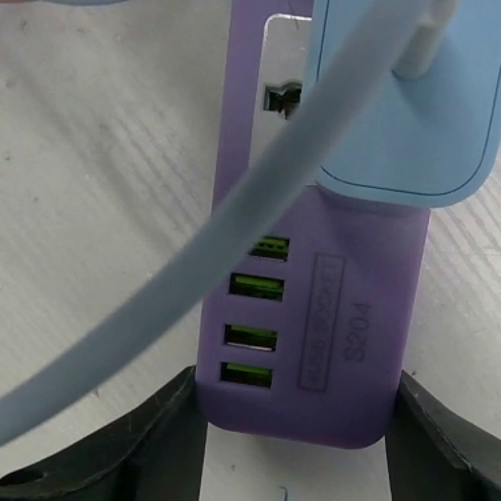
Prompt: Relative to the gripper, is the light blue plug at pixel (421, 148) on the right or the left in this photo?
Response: Right.

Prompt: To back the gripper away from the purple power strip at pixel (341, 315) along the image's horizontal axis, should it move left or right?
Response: Left.

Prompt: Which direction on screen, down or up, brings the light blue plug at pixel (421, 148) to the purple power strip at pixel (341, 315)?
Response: Down.

